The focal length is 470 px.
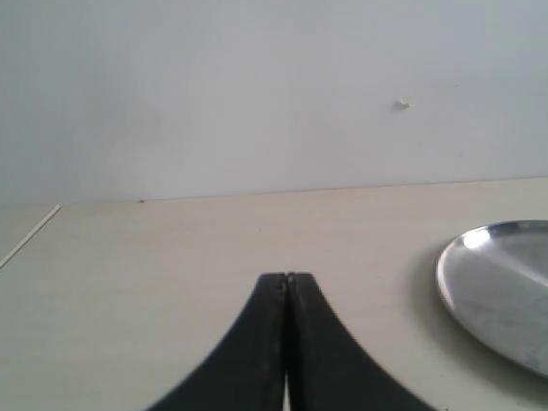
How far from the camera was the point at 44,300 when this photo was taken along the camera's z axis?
0.51 meters

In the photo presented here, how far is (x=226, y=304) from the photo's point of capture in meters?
0.48

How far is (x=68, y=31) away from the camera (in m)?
0.59

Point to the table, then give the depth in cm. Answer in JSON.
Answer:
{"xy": [171, 299], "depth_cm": 49.4}

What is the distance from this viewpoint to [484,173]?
0.69m

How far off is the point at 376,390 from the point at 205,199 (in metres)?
0.65

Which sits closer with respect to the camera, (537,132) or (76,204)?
(537,132)

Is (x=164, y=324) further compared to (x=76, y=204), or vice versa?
(x=76, y=204)

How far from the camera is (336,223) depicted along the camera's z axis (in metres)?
0.61

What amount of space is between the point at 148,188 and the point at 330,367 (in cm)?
66.8

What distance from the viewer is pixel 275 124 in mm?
656

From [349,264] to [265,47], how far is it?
0.30m

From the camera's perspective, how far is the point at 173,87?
63.1cm

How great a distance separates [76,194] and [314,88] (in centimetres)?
39.0

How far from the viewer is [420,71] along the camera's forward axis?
0.62m

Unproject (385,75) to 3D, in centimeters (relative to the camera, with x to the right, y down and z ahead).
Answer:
(14.9, -17.4, 62.0)

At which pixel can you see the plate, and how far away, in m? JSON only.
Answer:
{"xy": [520, 294], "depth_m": 0.451}

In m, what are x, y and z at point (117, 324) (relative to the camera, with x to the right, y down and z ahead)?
(-0.150, 0.114, 0.466)
